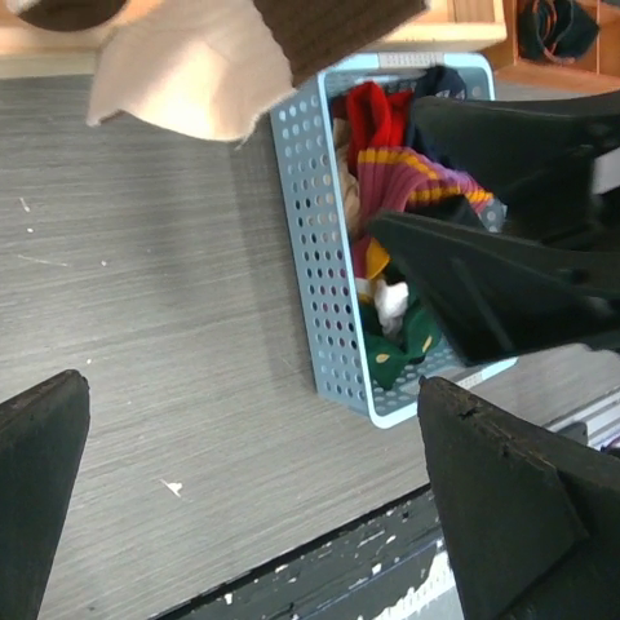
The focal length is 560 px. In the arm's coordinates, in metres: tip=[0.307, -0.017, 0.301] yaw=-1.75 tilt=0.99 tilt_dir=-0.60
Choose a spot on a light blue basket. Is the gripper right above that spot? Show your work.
Light blue basket: pixel (300, 115)
Spot straight below the gripper: (40, 336)
Offset right in the picture ≈ 0.182 m
Offset up in the picture ≈ 0.172 m
Picture right, in the arm's axes = (cos(yaw), sin(yaw)) = (cos(-1.75), sin(-1.75)) = (-0.178, -0.984)
Picture up, in the arm's axes = (-sin(yaw), cos(yaw)) = (0.984, -0.178)
Move = offset right × picture right + offset up × picture up = 0.182 × (-0.178, -0.984) + 0.172 × (0.984, -0.178) = (0.137, -0.210) m
Goal = tip + move = (0.307, -0.017) + (0.137, -0.210) = (0.444, -0.227) m
Distance to move = √(0.137² + (-0.210)²) = 0.251 m
Lined up (within 0.02 m)? 0.251 ≥ 0.02, so no
